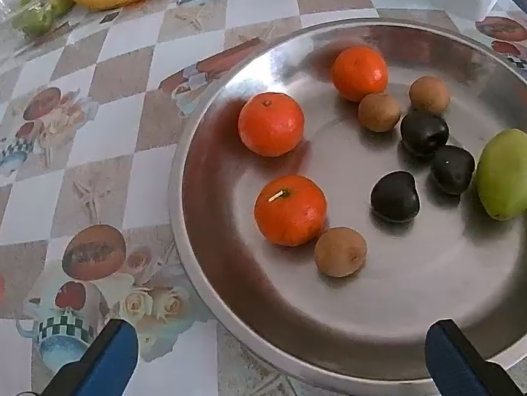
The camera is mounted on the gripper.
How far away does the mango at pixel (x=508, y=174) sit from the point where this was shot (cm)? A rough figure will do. 17 centimeters
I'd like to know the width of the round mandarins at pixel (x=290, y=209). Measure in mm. 37 millimeters
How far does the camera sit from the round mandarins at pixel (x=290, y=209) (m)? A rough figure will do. 0.18 meters
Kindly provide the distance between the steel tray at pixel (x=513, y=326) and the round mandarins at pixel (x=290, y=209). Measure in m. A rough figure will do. 0.12 meters
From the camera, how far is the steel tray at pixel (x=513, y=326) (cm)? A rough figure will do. 15 centimeters
